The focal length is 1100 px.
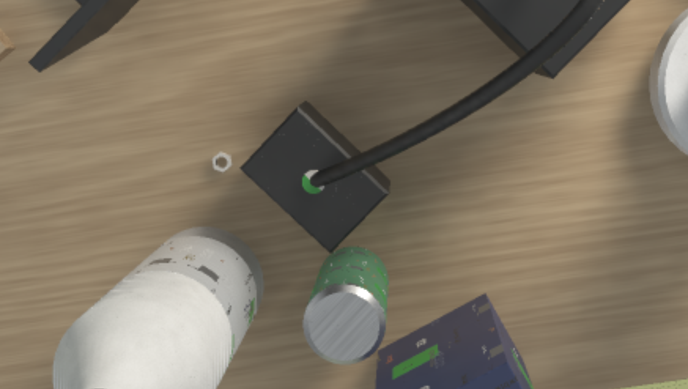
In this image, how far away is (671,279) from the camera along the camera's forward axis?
81.5 centimetres

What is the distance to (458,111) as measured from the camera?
0.628 metres

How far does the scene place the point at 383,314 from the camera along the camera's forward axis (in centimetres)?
69.7

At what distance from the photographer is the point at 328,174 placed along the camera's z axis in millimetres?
726

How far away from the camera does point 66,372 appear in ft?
1.897

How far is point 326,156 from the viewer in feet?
2.445
